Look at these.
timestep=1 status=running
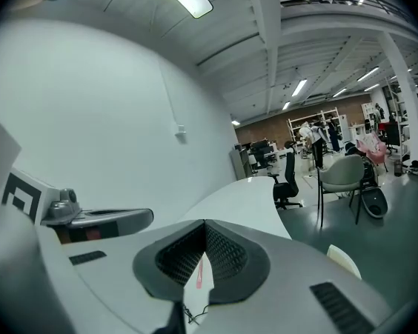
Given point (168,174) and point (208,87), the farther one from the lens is point (208,87).
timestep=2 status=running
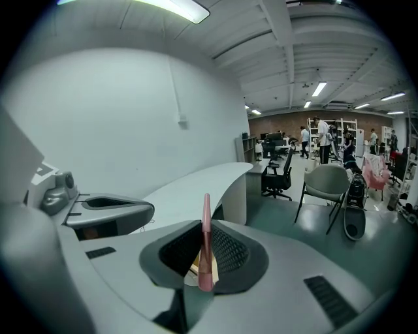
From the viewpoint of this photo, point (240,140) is 161.5 centimeters away.
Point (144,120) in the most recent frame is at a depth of 68.1 centimeters.
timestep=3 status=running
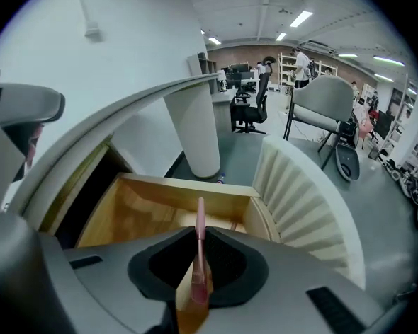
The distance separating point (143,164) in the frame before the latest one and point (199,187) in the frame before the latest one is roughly 48.1 centimeters.
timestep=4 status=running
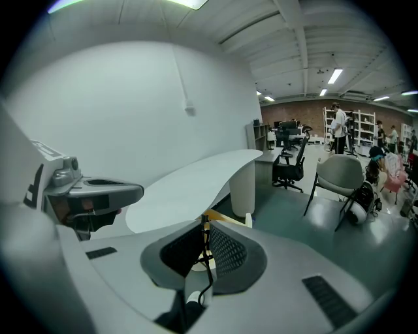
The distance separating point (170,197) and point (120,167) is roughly 51.1 centimeters.
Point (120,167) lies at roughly 61.4 centimeters from the camera.
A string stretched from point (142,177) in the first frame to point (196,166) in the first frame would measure 48.0 centimeters.
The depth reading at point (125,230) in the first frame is 10.5 centimeters.
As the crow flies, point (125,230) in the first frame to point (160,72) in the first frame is 112.4 centimeters.
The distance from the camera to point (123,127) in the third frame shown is 51.8 centimeters.
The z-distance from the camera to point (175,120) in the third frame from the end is 88.0 centimeters.
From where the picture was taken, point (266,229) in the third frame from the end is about 96.7 centimeters away.
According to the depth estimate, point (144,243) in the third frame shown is 5.7 centimeters from the camera.
